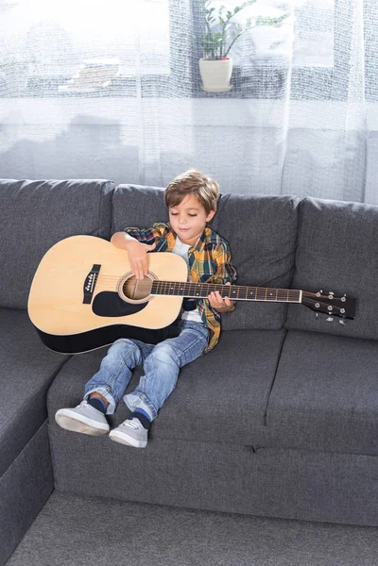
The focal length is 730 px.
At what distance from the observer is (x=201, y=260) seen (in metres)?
2.29

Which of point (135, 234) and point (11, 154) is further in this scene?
point (11, 154)

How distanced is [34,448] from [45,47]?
158 cm

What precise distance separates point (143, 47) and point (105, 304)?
1.08 m

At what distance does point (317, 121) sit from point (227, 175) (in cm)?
40

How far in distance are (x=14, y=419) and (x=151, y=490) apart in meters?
0.47

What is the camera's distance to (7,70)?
9.52ft

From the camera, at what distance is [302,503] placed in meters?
2.09

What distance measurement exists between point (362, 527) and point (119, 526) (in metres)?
0.71

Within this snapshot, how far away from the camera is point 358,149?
2623 millimetres

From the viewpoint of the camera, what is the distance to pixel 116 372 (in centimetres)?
212

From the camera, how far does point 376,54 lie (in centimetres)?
251

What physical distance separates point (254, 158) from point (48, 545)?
1543 millimetres

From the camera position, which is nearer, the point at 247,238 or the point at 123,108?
the point at 247,238

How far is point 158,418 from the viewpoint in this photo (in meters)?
2.04

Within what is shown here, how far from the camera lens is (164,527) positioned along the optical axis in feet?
7.04

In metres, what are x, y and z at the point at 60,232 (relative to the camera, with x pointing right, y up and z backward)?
(-0.45, 0.18, -2.51)

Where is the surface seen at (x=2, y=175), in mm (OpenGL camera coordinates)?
(-790, 454, -3070)

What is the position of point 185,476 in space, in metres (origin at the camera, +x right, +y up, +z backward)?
(-0.01, -0.57, -2.13)

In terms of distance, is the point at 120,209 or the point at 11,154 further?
the point at 11,154

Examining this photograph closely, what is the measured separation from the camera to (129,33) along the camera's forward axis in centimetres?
273
